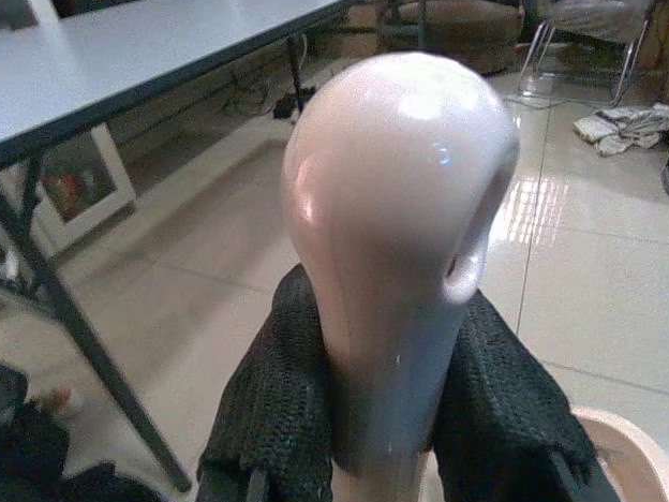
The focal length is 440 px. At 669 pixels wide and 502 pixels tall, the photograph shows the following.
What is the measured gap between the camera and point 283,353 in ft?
0.213

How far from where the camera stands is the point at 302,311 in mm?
70

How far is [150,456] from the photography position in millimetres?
807

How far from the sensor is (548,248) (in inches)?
44.44

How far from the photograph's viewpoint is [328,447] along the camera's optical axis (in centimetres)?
6.3

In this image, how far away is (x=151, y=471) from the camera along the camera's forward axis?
78.9cm

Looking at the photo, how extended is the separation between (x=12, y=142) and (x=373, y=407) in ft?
1.626

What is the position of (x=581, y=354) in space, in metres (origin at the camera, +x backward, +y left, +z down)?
(-0.871, -0.500, 0.210)

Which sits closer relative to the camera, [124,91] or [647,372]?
[124,91]

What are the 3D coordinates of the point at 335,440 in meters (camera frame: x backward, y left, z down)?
(-0.074, 0.000, 0.032)

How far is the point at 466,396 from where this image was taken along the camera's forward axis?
0.214 feet

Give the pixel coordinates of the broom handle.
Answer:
(398,231)

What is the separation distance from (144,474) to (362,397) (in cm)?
88.8

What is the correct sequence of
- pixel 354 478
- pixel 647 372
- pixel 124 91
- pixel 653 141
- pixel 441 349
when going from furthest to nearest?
1. pixel 653 141
2. pixel 647 372
3. pixel 124 91
4. pixel 354 478
5. pixel 441 349

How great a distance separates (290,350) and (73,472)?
3.152 feet

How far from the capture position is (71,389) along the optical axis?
0.904 metres

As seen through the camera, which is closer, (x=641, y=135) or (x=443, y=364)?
(x=443, y=364)

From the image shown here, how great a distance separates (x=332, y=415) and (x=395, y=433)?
0.034 ft
